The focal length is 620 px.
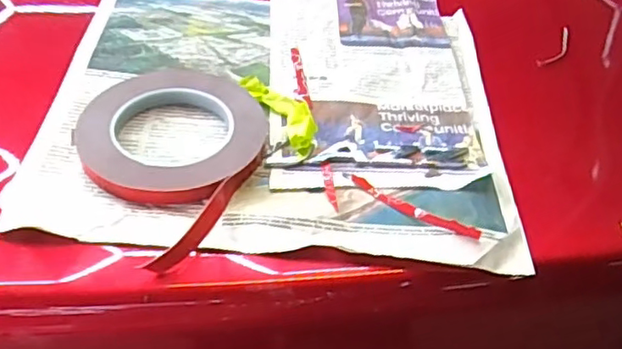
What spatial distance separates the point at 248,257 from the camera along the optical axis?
355mm

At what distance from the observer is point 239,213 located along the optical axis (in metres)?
0.377

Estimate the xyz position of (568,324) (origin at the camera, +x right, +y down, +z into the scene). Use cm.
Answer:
(45.7, 26.7, 109.5)

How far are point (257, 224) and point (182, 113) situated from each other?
4.85 inches

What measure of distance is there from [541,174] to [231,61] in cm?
151.9

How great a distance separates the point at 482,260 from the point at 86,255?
9.04 inches

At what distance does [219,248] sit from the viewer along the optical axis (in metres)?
0.356

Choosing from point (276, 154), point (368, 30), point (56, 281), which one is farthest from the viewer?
point (368, 30)

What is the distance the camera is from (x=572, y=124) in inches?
67.61

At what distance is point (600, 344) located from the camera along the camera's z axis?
1029mm

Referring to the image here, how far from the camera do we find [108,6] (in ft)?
1.734

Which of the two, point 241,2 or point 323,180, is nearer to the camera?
point 323,180

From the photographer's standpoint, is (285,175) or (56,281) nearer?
(56,281)

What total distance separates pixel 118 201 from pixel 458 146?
0.239 m

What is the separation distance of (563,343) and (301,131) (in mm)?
927

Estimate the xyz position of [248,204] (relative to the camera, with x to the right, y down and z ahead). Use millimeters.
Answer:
(-39, 19, 384)

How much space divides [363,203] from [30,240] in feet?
0.648

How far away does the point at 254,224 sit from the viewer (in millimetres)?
372

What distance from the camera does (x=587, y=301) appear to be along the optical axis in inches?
40.22

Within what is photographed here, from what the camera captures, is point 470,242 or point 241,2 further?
point 241,2

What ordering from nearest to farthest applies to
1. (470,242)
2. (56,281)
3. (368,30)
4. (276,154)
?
1. (56,281)
2. (470,242)
3. (276,154)
4. (368,30)

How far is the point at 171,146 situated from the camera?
16.51 inches

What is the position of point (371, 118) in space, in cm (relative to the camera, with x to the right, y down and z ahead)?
(4.5, -4.2, 46.3)
